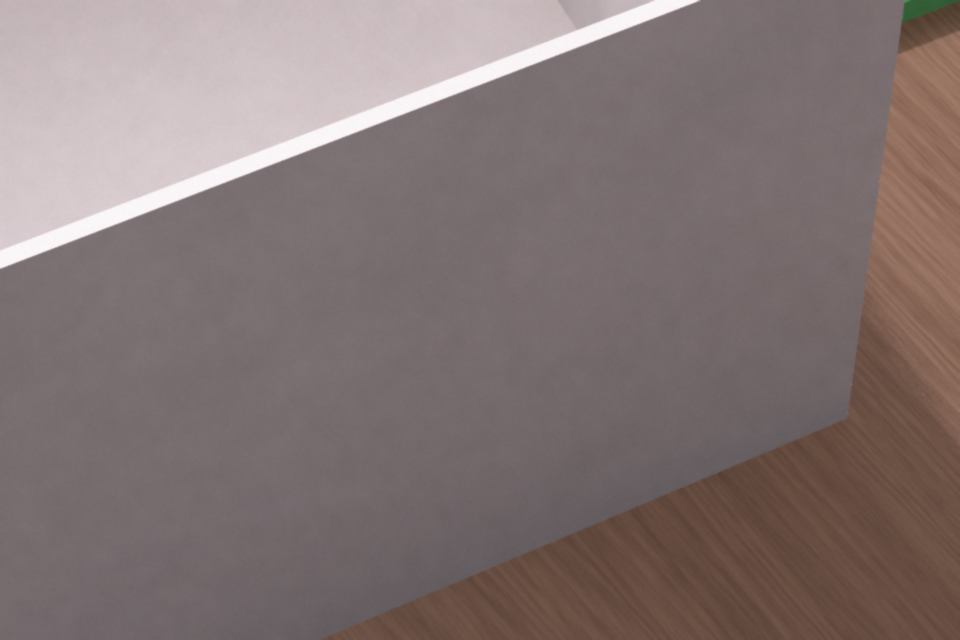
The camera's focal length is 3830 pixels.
Q1. What depth does the camera see point <233, 632> at? Roughly is fine. Tell me briefly.
A1. 42 in from the camera.

Q2. Give the depth of point <764, 509> relative to the camera. Roughly is fine. Tell me briefly.
A2. That's 44 in.

Q3. How far is it from point <233, 632> over to point <642, 0>? Roughly is fine. Tell me briefly.
A3. Approximately 9 in.

Q4. Please estimate how far point <900, 95> lies from point <422, 536>. Roughly is fine. Tell me briefly.
A4. My estimate is 9 in.

Q5. Compute the depth of point <422, 536> in camera coordinates. Roughly is fine. Tell me briefly.
A5. 42 in from the camera.

Q6. depth from camera for point <642, 0>
Roughly is fine. Tell me briefly.
A6. 45 in.

